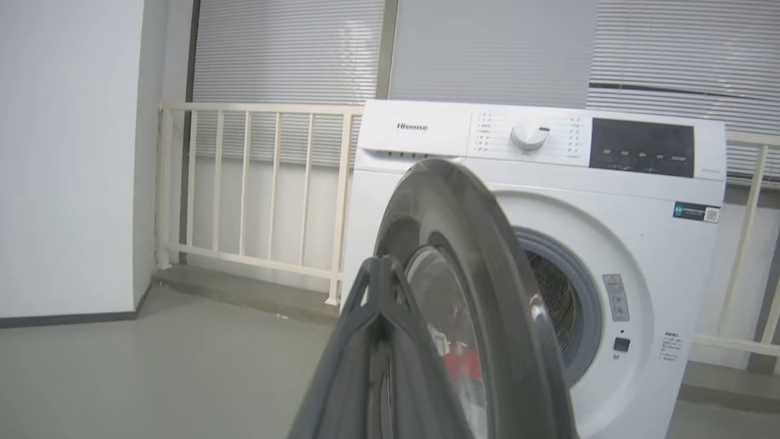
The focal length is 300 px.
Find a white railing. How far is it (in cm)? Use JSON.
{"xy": [348, 111], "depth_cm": 123.5}
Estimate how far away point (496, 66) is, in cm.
114.9
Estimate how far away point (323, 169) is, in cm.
132.5
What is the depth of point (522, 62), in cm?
112.9
